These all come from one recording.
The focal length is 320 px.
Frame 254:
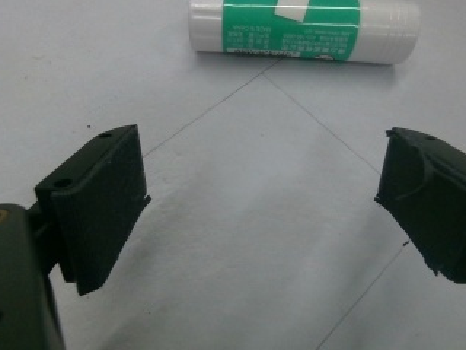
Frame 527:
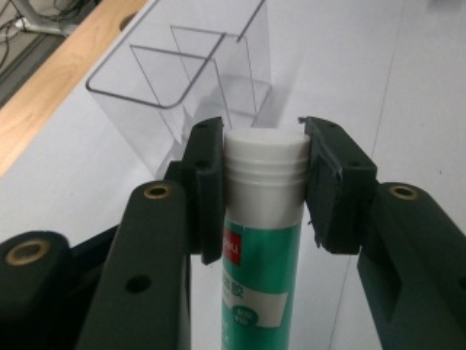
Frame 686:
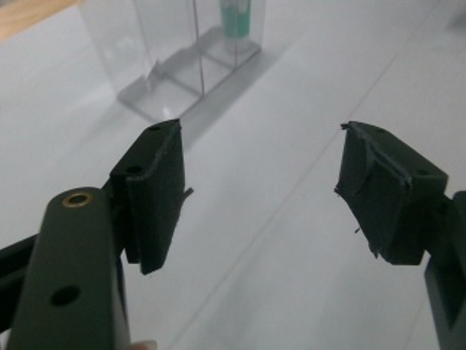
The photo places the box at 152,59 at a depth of 8.0 inches.
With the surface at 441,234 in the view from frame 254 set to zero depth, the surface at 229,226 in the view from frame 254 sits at 1.7 inches.
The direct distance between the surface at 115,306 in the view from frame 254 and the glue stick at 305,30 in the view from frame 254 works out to 5.0 inches.
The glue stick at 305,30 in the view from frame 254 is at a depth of 5.1 inches.
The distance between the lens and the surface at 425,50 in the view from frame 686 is 11.3 inches.
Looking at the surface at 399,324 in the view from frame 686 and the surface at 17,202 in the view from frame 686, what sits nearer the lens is the surface at 399,324 in the view from frame 686.
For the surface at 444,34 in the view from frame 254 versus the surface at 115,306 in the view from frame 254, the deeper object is the surface at 444,34 in the view from frame 254.
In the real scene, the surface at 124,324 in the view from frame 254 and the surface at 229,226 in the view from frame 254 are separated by 1.8 inches, point to point.
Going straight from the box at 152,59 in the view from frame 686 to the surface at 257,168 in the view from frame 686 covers 3.9 inches.
